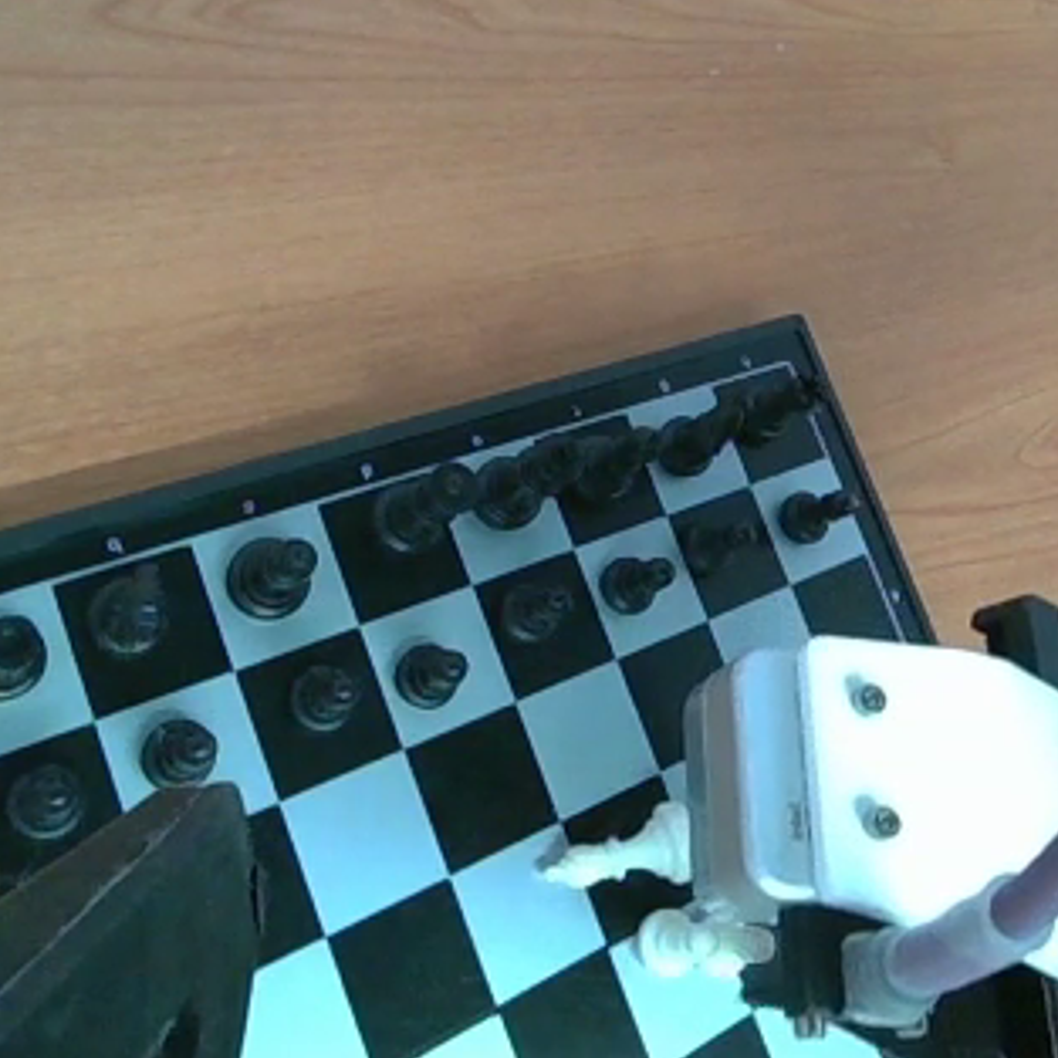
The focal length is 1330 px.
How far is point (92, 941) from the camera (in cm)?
7.2
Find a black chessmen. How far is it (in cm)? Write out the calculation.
Location: (1, 660)
Edge pixels: (1, 616), (1, 701)
Apparent span = 701 - 616 = 85 px
Real span: about 1.8 cm
Depth = focal length * real span / apparent span = 1330 * 1.8 / 85 = 28.2 cm
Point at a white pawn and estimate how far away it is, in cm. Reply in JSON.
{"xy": [660, 846], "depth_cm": 32.8}
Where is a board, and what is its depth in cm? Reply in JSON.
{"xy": [458, 1032], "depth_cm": 30.3}
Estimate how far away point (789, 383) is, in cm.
40.4
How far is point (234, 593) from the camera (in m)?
0.308
